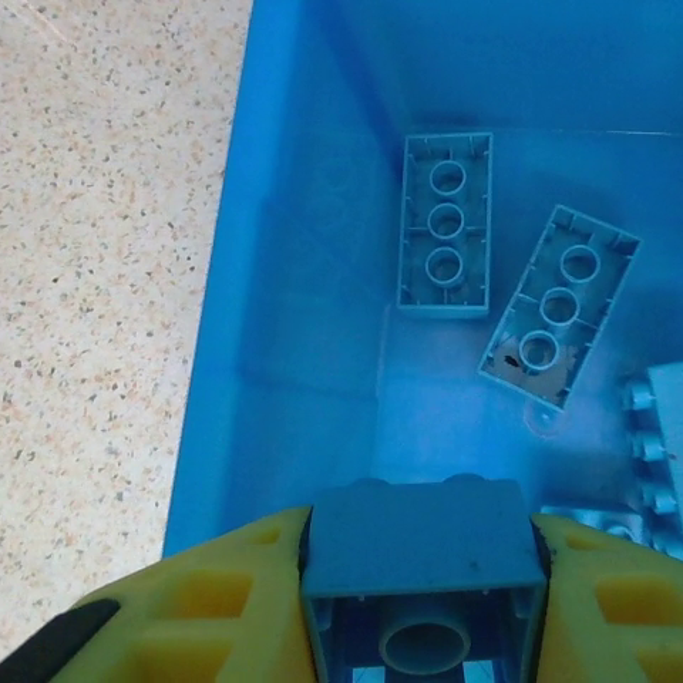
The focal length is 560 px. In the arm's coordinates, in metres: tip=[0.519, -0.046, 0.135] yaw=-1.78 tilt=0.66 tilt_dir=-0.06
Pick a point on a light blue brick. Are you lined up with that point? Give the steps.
Light blue brick: pixel (421, 538)
Where the gripper would land, going straight down: (425, 544)
Offset right in the picture ≈ 0.002 m
Offset up in the picture ≈ 0.004 m
Picture right, in the arm's axes = (cos(yaw), sin(yaw)) = (cos(-1.78), sin(-1.78)) = (-0.208, -0.978)
Picture up, in the arm's axes = (-sin(yaw), cos(yaw)) = (0.978, -0.208)
Move = offset right · picture right + offset up · picture up = 0.002 · (-0.208, -0.978) + 0.004 · (0.978, -0.208) = (0.003, -0.003) m
Target = tip + move = (0.519, -0.046) + (0.003, -0.003) = (0.522, -0.049) m
Distance to move = √(0.003² + (-0.003)²) = 0.004 m
Lined up (within 0.02 m)? 0.004 < 0.02, so yes
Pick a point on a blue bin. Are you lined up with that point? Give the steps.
Blue bin: pixel (269, 285)
Where the gripper would land, going straight down: (425, 544)
Offset right in the picture ≈ -0.035 m
Offset up in the picture ≈ 0.049 m
Picture right, in the arm's axes = (cos(yaw), sin(yaw)) = (cos(-1.78), sin(-1.78)) = (-0.208, -0.978)
Picture up, in the arm's axes = (-sin(yaw), cos(yaw)) = (0.978, -0.208)
Move = offset right · picture right + offset up · picture up = -0.035 · (-0.208, -0.978) + 0.049 · (0.978, -0.208) = (0.055, 0.024) m
Target = tip + move = (0.519, -0.046) + (0.055, 0.024) = (0.574, -0.022) m
Distance to move = √(0.055² + 0.024²) = 0.060 m
Lined up (within 0.02 m)? 0.060 ≥ 0.02, so no
